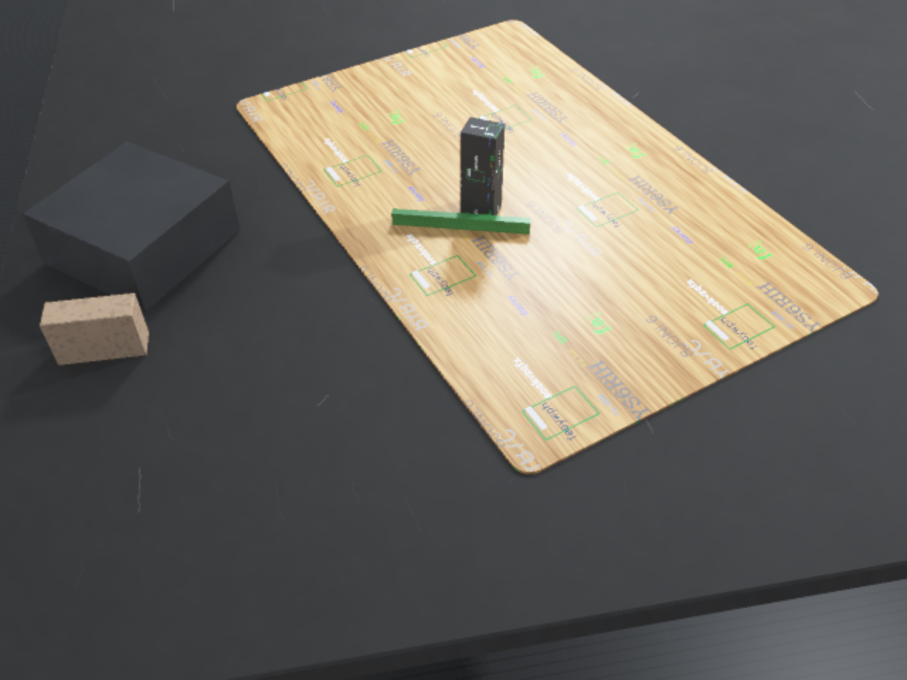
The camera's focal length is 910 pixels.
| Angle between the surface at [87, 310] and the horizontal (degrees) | 0 |
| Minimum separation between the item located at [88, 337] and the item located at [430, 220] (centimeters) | 24.7 |
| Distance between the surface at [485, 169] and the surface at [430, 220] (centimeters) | 7.4 |
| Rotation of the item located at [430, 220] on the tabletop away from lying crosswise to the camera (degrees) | 7 |
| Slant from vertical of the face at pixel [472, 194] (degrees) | 0 |
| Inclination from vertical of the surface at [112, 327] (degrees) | 0 |
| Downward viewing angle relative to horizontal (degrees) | 46 |
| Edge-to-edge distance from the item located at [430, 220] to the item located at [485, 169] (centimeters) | 0.6 |
